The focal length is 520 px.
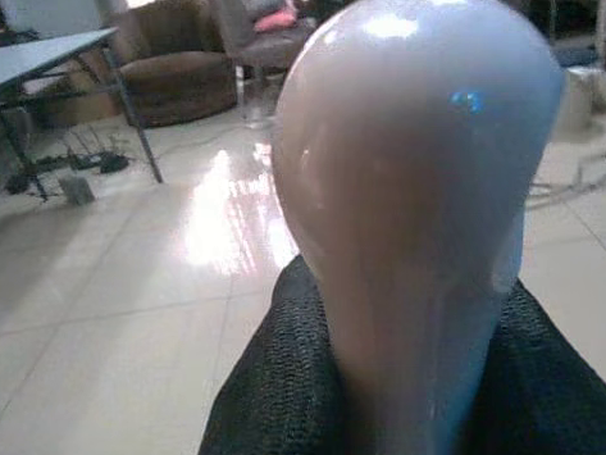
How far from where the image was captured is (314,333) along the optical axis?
66 millimetres

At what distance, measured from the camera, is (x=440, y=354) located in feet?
0.186

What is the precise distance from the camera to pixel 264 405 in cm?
6.1

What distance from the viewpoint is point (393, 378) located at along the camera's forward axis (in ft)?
0.194

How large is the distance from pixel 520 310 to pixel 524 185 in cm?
2.0

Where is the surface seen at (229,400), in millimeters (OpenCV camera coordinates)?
(-9, 21, 65)

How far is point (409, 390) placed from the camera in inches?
2.35

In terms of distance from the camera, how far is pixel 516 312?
68 millimetres

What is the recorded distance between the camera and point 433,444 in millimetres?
66

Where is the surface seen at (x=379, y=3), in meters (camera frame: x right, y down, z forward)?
(0.009, -0.026, 0.061)

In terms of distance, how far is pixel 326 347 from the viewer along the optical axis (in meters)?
0.065

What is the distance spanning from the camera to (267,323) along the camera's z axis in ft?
0.235

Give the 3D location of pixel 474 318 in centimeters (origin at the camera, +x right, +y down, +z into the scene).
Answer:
(1.9, 1.0, 5.5)
